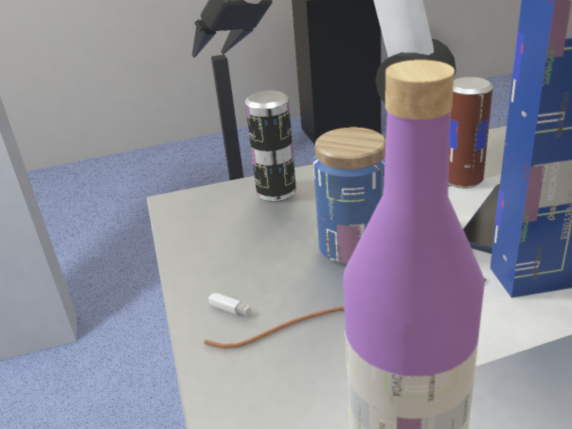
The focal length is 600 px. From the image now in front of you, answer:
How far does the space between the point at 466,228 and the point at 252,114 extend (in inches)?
11.22

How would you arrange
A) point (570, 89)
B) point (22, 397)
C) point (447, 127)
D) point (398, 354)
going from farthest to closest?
point (22, 397) > point (570, 89) > point (398, 354) > point (447, 127)

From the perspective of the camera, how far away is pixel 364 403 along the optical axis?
0.34 meters

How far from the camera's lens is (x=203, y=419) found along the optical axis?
1.599 ft

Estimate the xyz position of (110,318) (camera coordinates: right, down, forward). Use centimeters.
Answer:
(-55.1, 32.8, 191.8)

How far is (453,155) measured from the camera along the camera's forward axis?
2.452ft

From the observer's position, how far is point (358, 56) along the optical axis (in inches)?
106.81

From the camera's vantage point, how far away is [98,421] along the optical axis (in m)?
1.57

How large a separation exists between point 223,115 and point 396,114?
214.7 cm

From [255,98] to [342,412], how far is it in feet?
1.30

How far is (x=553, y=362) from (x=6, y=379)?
1.63 meters

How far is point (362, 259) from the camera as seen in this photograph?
305 mm

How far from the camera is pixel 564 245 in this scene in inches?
21.65

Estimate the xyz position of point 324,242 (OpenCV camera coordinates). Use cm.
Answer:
(4.2, 3.1, 64.4)

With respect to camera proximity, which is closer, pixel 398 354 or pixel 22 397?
pixel 398 354

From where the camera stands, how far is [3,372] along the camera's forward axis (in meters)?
1.76
